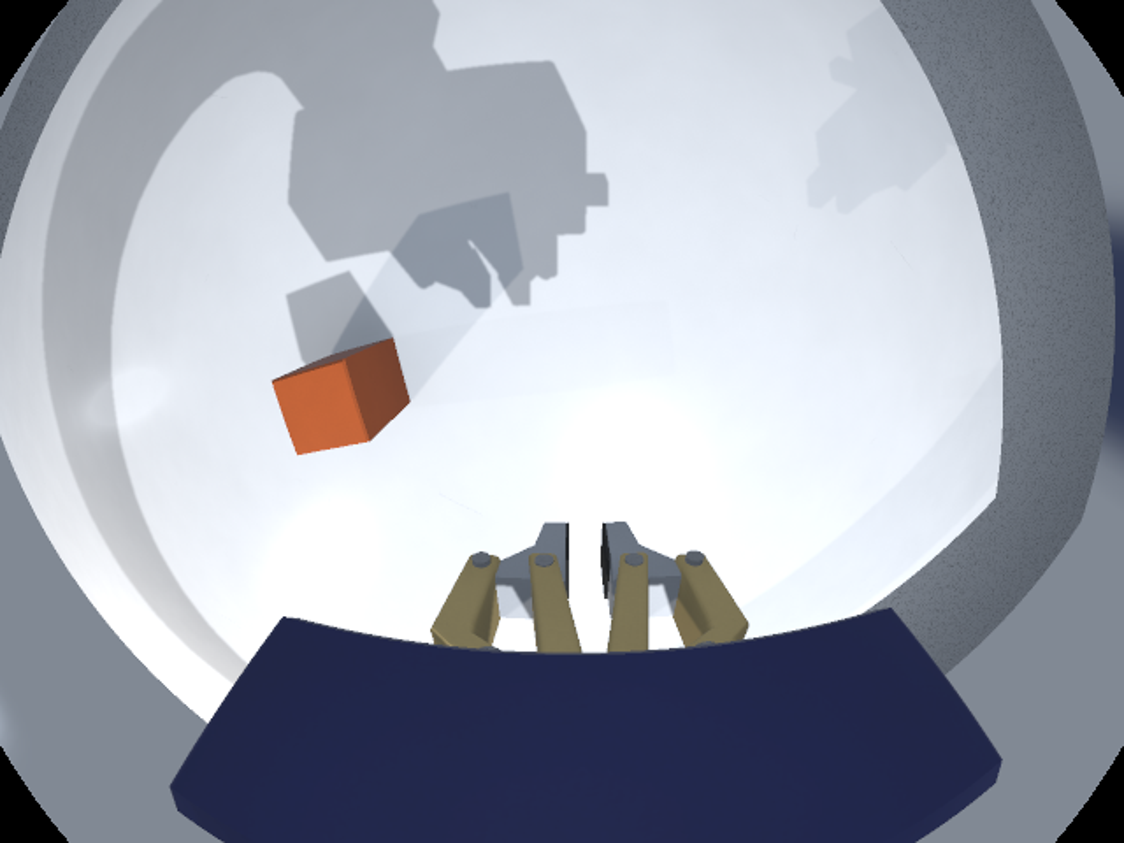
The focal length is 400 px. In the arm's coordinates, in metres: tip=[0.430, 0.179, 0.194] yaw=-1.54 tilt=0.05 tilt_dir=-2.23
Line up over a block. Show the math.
Block: pixel (343, 397)
Spot straight below the gripper: (570, 421)
Offset right in the picture ~ -0.093 m
Offset up in the picture ~ 0.031 m
Picture right, in the arm's axes = (cos(yaw), sin(yaw)) = (cos(-1.54), sin(-1.54)) = (0.031, -1.000)
Picture up, in the arm's axes = (-sin(yaw), cos(yaw)) = (1.000, 0.031)
Move = offset right * picture right + offset up * picture up = -0.093 * (0.031, -1.000) + 0.031 * (1.000, 0.031) = (0.028, 0.094) m
New position = tip + move = (0.430, 0.179) + (0.028, 0.094) = (0.458, 0.273) m
Length of the move = sqrt(0.028**2 + 0.094**2) = 0.098 m
Lined up to begin with (within 0.02 m)? 0.098 >= 0.02, so no
